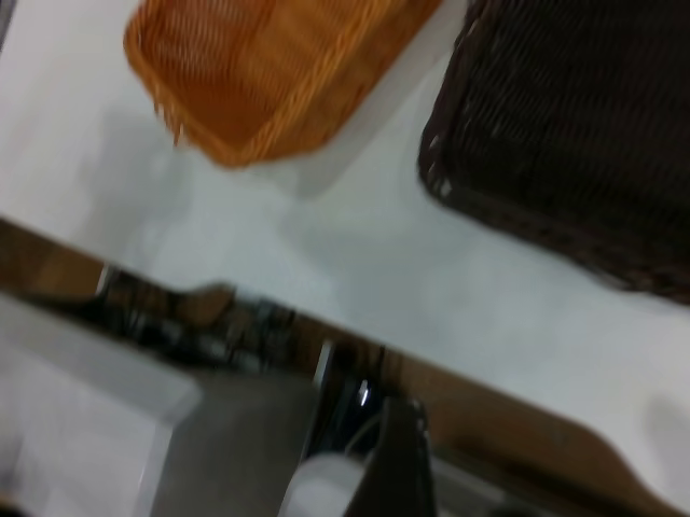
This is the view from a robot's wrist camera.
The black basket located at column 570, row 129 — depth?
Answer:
428mm
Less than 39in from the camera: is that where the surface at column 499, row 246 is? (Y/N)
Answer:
Y
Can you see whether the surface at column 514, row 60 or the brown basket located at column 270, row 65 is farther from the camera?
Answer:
the brown basket located at column 270, row 65
